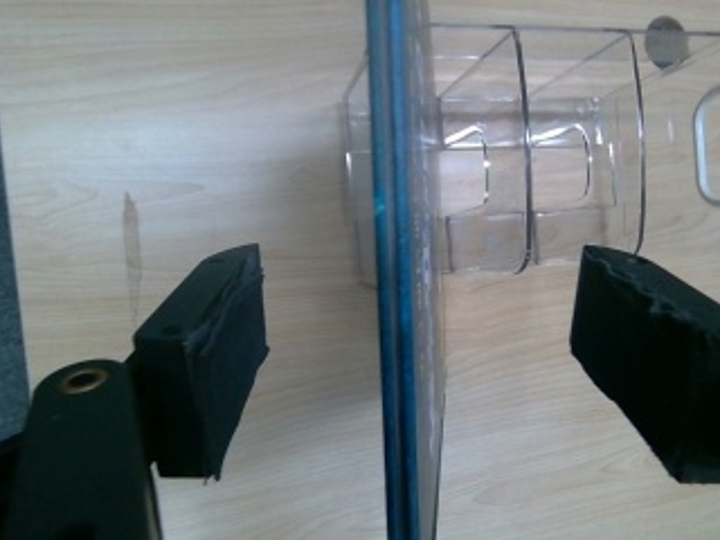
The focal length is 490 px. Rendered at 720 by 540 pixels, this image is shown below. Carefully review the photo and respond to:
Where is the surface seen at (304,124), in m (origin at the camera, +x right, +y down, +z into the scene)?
(-0.042, -0.111, 0.374)

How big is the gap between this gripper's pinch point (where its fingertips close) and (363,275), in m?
0.275

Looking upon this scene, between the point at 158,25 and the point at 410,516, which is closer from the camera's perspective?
the point at 410,516

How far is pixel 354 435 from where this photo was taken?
0.388m

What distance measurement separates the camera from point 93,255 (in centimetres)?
34.3

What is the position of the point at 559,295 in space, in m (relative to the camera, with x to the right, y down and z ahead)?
(0.176, 0.023, 0.426)

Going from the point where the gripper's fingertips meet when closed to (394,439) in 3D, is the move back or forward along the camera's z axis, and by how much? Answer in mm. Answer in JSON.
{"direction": "back", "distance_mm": 18}

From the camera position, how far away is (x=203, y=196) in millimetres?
359

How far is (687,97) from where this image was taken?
453 mm

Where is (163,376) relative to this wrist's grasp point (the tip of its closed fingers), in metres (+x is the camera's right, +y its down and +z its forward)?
(-0.041, 0.013, -0.040)

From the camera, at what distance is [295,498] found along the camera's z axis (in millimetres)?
380

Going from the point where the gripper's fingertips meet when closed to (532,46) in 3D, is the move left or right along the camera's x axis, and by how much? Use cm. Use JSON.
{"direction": "right", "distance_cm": 9.8}

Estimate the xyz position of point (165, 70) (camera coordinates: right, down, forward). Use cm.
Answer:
(-13.9, -14.2, 35.1)

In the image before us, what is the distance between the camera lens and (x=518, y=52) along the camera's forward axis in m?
0.276

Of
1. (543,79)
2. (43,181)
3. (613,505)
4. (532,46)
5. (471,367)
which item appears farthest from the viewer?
(613,505)

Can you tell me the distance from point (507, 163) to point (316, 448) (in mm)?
280

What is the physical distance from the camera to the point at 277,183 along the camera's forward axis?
37.0cm

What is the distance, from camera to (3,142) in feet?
1.082

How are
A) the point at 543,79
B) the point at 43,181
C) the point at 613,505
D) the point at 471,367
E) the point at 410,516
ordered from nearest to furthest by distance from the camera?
the point at 410,516 < the point at 43,181 < the point at 543,79 < the point at 471,367 < the point at 613,505

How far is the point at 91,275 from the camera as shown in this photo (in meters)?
0.344

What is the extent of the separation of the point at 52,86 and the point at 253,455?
0.297 metres

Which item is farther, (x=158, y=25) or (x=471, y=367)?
(x=471, y=367)

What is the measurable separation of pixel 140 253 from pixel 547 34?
306 millimetres

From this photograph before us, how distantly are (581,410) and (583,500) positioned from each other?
0.084m

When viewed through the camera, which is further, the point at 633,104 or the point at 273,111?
the point at 633,104

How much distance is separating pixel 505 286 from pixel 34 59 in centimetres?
38.6

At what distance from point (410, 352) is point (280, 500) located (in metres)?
0.336
